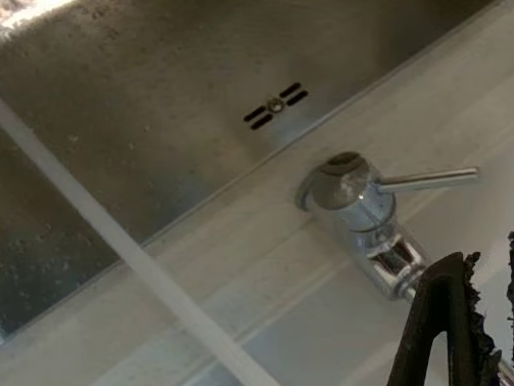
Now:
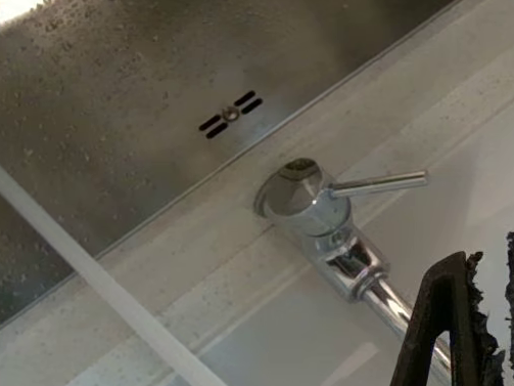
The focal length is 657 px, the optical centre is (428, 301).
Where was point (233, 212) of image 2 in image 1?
[275, 205]
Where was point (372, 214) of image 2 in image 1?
[412, 211]
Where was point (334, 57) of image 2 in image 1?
[380, 50]
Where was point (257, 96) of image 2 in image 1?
[302, 88]
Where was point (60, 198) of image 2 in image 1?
[104, 186]
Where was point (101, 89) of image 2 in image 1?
[146, 78]
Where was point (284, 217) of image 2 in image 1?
[329, 211]
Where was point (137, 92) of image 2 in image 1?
[182, 82]
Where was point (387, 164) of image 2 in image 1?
[429, 160]
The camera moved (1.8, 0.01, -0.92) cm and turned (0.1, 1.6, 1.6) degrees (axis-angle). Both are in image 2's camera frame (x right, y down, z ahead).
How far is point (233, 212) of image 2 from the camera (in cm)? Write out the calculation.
Same point in image 1: (275, 205)
Lens distortion: small
Without the rotation = (275, 205) rotated by (-0.1, -1.6, -1.6) degrees = (253, 210)
Shift in x = 253 - 233 = 20 px
Pixels from centre = 253 - 428 = -175 px
Depth = (focal length × move right - pixels from centre × move ahead) / shift = (657 × 1.8 - (-175) × (-0.92)) / 20 = (1182.6 - 161) / 20 = 1021.6 / 20 = 51.1 cm
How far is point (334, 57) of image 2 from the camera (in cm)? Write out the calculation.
Same point in image 1: (380, 50)
Lens distortion: small
Without the rotation = (380, 50) rotated by (-0.1, -1.6, -1.6) degrees = (355, 52)
Shift in x = 355 - 334 = 21 px
Pixels from centre = 355 - 428 = -73 px
Depth = (focal length × move right - pixels from centre × move ahead) / shift = (657 × 1.8 - (-73) × (-0.92)) / 21 = (1182.6 - 67.16) / 21 = 1115.44 / 21 = 53.1 cm
